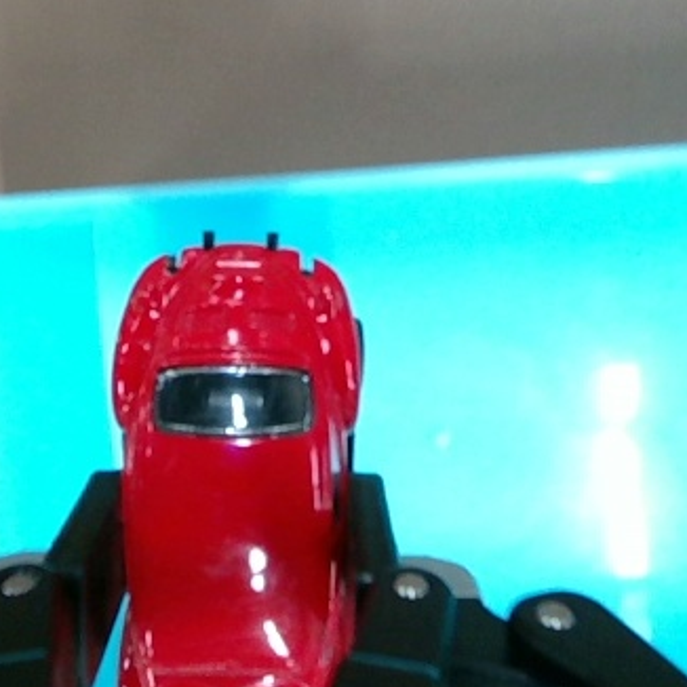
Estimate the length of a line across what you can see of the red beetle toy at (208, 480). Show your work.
Actual size ≈ 4.0 cm
Opposite edges: (121, 480), (350, 480)
Apparent size = 350 - 121 = 229 px
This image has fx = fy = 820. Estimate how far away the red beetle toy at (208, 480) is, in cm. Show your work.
Depth = focal length · actual size / apparent size = 820 · 4.0 / 229 = 14.3 cm
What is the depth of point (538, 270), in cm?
32.6
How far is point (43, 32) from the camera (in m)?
0.347
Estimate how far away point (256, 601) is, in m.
0.130
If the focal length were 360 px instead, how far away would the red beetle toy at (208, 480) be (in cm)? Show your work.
Depth = focal length · actual size / apparent size = 360 · 4.0 / 229 = 6.3 cm
